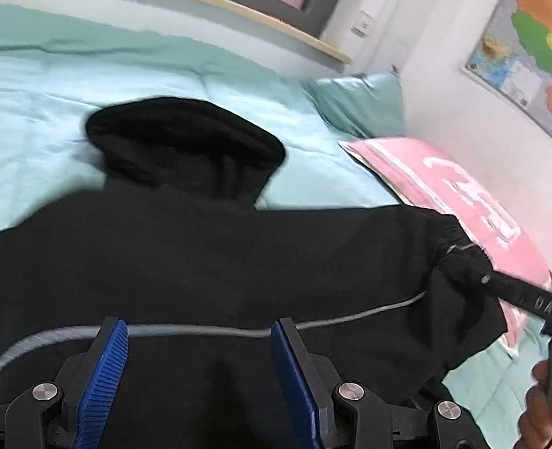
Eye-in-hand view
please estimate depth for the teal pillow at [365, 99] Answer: 92.2 cm
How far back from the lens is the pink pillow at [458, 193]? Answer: 78.0 cm
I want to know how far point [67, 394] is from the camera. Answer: 6.5 cm
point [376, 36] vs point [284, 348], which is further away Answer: Point [376, 36]
